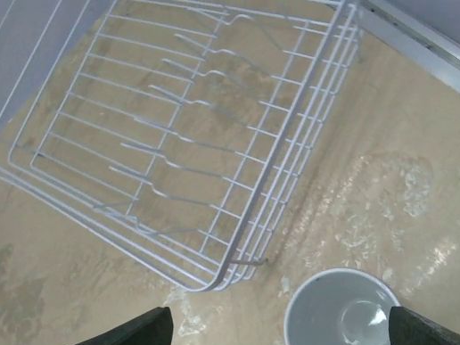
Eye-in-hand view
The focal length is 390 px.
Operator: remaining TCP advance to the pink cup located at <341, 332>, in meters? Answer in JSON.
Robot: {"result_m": 0.102}
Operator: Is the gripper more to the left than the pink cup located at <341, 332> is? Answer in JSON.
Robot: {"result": true}
